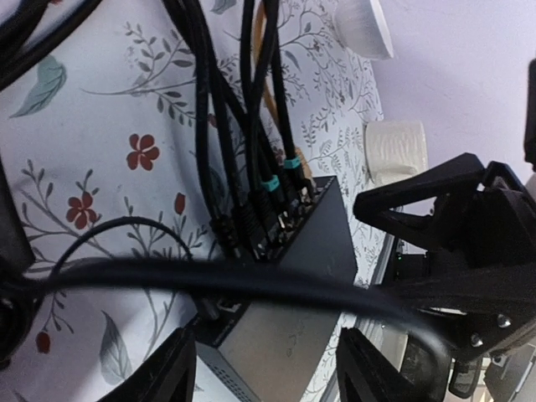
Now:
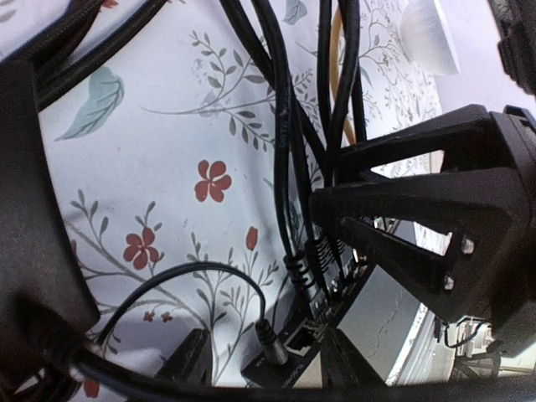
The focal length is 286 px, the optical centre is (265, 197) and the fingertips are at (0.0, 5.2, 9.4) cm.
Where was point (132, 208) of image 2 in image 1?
[73, 175]
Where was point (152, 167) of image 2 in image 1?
[90, 140]
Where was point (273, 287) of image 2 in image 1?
[203, 249]
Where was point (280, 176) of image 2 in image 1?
[200, 145]
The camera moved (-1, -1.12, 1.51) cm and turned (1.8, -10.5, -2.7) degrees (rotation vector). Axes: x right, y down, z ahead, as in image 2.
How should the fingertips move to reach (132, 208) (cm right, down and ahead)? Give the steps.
Same point in image 1: (73, 175)
Lens distortion: too large to triangulate
Depth: about 8.2 cm
Right of the camera: about -4.1 cm
Down from the camera: about 0.4 cm
Offset = (right, down, depth) - fingertips = (-4.1, 0.4, 8.2) - (0.0, 5.2, 9.4) = (-4.1, -4.8, -1.2) cm
Between the fingers? no
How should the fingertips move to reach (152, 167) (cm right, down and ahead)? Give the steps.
Same point in image 1: (90, 140)
Lens distortion: too large to triangulate
Depth: about 8.7 cm
Right of the camera: about -3.7 cm
Down from the camera: about -1.0 cm
Offset = (right, down, depth) - fingertips = (-3.7, -1.0, 8.7) - (0.0, 5.2, 9.4) = (-3.7, -6.2, -0.7) cm
Between the fingers? no
